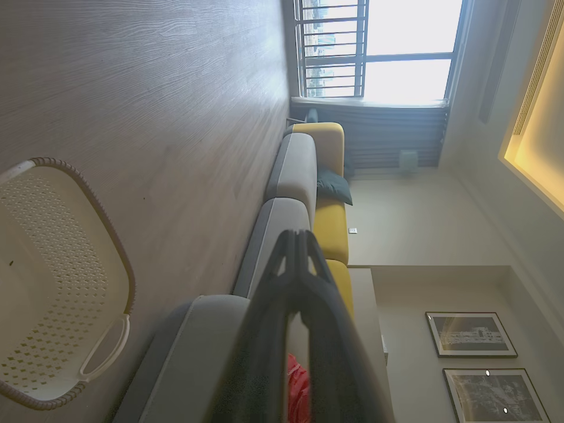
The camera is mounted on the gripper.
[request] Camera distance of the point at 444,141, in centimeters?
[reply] Around 402.2cm
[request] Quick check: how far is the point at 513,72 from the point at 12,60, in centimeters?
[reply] Around 428.3cm
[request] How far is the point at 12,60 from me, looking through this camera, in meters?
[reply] Around 0.470m
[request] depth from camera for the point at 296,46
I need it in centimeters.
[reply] Around 350.7cm
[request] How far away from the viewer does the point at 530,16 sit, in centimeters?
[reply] Around 272.6cm
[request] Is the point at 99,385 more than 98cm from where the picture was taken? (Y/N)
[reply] N
